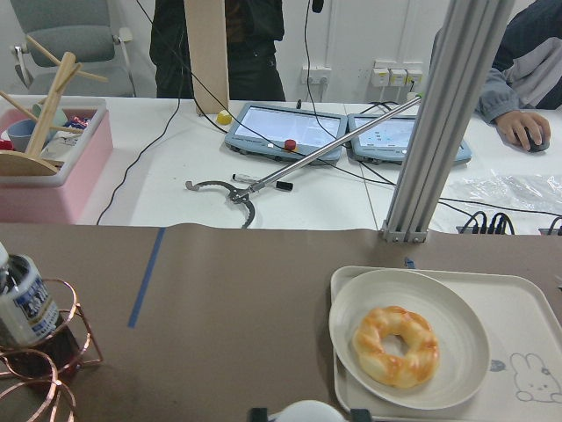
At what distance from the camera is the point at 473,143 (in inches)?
44.11

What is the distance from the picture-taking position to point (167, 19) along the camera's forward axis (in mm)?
1362

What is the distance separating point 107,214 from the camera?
0.853 metres

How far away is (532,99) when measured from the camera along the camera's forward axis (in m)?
1.280

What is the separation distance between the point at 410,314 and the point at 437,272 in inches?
4.76

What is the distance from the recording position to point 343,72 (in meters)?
2.506

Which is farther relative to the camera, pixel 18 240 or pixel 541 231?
pixel 541 231

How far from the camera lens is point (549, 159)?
42.22 inches

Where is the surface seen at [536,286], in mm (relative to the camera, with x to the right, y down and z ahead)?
(386, 111, 613)

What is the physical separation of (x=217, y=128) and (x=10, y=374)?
79.9 cm

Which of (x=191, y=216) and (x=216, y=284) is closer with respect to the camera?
(x=216, y=284)

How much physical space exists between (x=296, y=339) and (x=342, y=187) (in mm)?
493

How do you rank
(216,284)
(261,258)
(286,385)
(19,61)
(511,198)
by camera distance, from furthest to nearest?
1. (19,61)
2. (511,198)
3. (261,258)
4. (216,284)
5. (286,385)

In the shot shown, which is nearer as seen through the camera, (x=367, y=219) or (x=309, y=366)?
(x=309, y=366)

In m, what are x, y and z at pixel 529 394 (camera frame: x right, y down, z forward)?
(0.296, 0.217, 0.484)

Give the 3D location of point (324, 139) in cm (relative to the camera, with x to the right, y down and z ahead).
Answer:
(11.2, -19.0, 105.4)

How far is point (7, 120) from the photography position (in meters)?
0.947

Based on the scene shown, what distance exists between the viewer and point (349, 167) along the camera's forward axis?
101.5 centimetres

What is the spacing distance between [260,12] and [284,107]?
0.436 m

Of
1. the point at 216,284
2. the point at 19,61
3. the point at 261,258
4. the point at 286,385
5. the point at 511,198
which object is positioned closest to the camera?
the point at 286,385

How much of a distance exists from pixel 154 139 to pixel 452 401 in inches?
35.98

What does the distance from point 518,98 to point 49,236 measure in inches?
49.66

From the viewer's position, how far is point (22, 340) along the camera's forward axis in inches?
14.93
